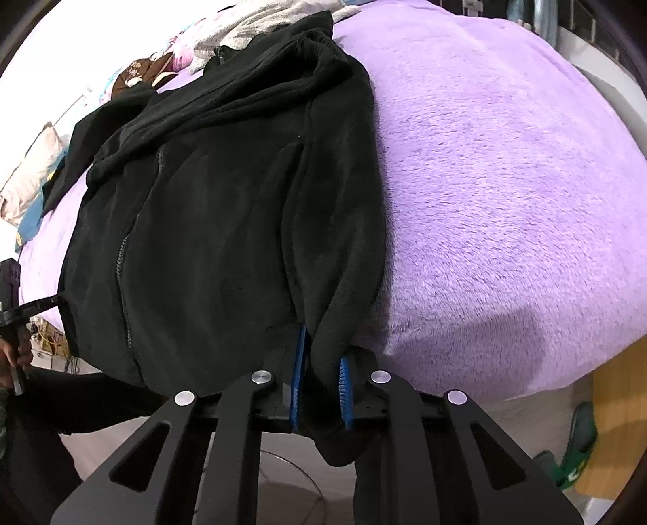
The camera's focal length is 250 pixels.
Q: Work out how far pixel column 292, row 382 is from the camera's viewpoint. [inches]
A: 3.0in.
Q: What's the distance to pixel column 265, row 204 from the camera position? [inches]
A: 5.6in.
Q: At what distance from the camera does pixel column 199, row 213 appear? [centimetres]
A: 17.5cm.
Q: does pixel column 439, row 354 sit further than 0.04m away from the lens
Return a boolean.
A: True
